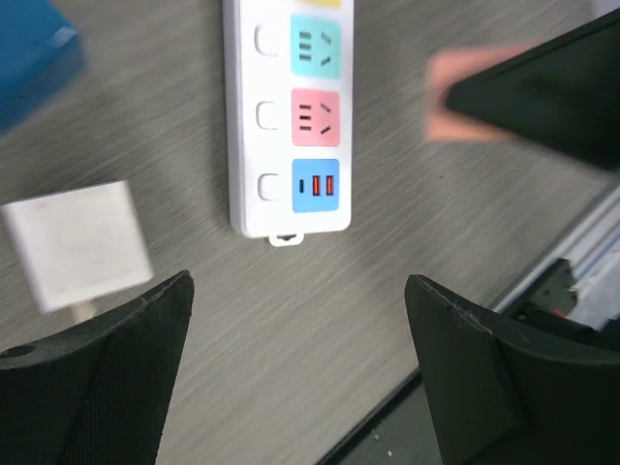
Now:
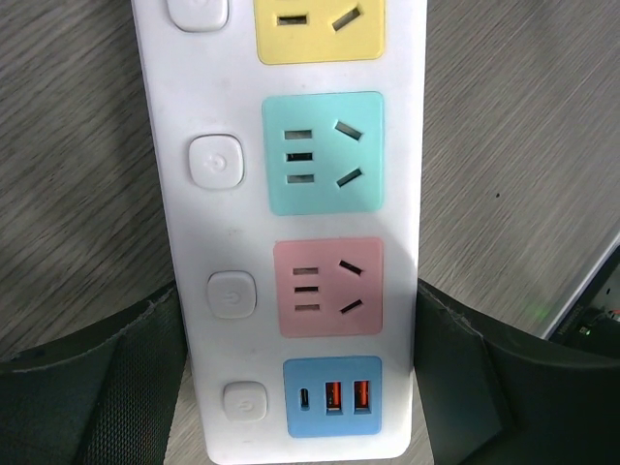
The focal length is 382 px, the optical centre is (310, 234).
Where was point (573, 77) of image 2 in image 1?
hidden
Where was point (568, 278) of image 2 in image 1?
[507, 273]
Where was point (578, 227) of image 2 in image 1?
[514, 230]
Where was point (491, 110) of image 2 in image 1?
hidden
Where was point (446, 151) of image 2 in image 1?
[395, 135]
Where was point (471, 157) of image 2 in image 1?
[415, 144]
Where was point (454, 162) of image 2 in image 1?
[402, 144]
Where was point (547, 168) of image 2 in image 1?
[481, 172]
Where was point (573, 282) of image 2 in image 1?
[514, 279]
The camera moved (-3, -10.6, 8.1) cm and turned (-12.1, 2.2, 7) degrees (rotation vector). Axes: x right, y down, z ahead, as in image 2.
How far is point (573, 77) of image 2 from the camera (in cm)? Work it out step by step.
Same point in image 1: hidden, so can't triangulate
Depth: about 25.2 cm
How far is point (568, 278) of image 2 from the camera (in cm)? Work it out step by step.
Same point in image 1: (507, 273)
Lens distortion: small
With the camera's turn undone = (507, 273) rotated by (12.1, -2.2, -7) degrees = (488, 169)
Parallax in y = 169 - 278 = -109 px
Pixels from centre = 169 - 234 = -65 px
Depth = (focal length * move down - pixels from centre * move ahead) / parallax = (382 * (-10.6) - (-65) * 8.1) / (-109) = (-4049.2 - (-526.5)) / (-109) = -3522.7 / (-109) = 32.3 cm
